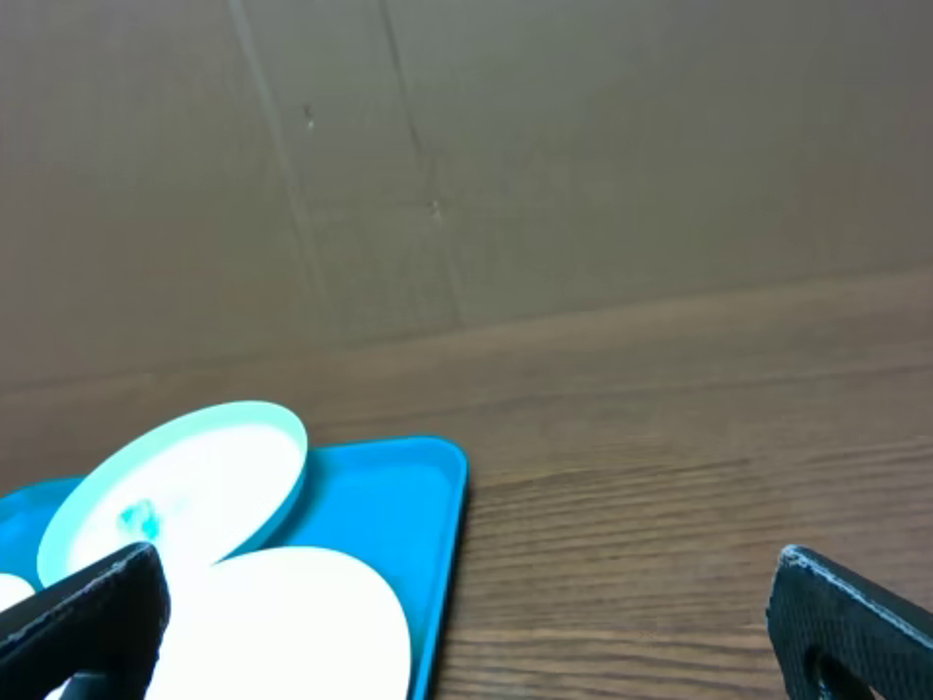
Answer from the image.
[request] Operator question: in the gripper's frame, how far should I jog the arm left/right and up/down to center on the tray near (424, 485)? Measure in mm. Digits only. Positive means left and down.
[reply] 29, 189
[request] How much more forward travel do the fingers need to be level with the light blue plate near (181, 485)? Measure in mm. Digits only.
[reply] 315
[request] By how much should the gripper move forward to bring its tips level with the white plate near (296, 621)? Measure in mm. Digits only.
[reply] 174
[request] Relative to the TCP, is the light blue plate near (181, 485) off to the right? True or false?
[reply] false
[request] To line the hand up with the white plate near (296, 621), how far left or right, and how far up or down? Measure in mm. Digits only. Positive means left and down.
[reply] 92, 203
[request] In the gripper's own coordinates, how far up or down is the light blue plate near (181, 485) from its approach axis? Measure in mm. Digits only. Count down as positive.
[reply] 220
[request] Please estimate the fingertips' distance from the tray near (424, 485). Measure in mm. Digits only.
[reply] 336
